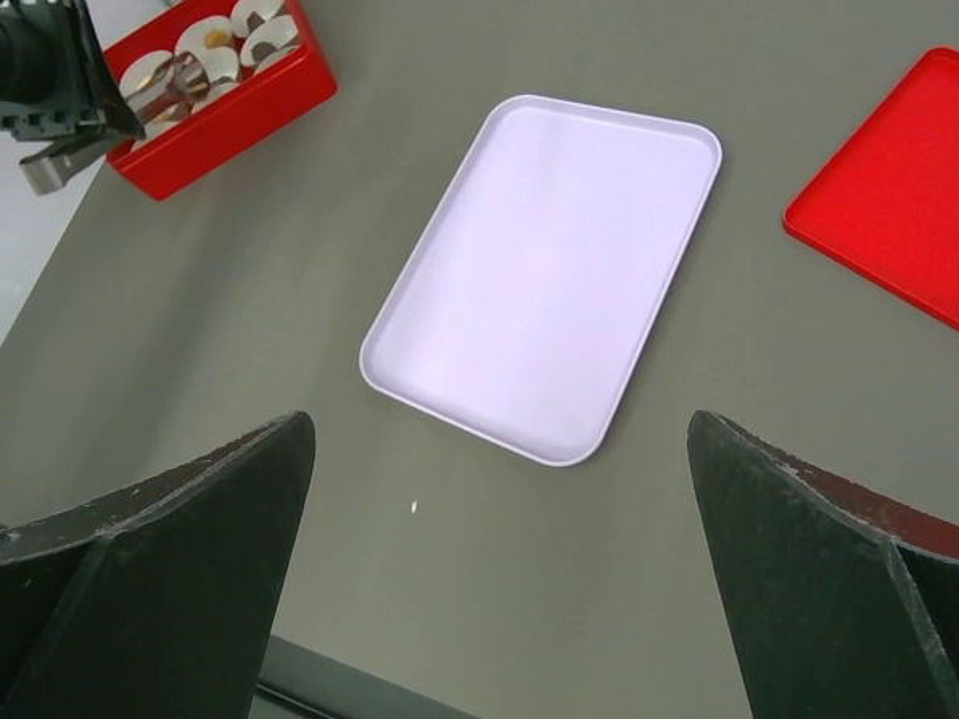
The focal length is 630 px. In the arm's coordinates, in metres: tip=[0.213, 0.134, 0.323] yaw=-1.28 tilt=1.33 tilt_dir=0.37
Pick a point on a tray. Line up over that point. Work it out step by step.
Tray: at (512, 324)
Where the gripper would land: (635, 563)
Offset right in the picture ≈ -0.084 m
Offset up in the picture ≈ 0.186 m
Picture right, in the arm's axes = (cos(yaw), sin(yaw)) = (cos(-1.28), sin(-1.28)) = (0.287, -0.958)
Picture up, in the arm's axes = (-sin(yaw), cos(yaw)) = (0.958, 0.287)
Move = offset right * picture right + offset up * picture up = -0.084 * (0.287, -0.958) + 0.186 * (0.958, 0.287) = (0.154, 0.134) m
Goal = tip + move = (0.213, 0.134) + (0.154, 0.134) = (0.367, 0.268) m
Distance to move = sqrt(0.154^2 + 0.134^2) = 0.204 m
Lined up before moving (within 0.02 m)? 0.204 >= 0.02, so no
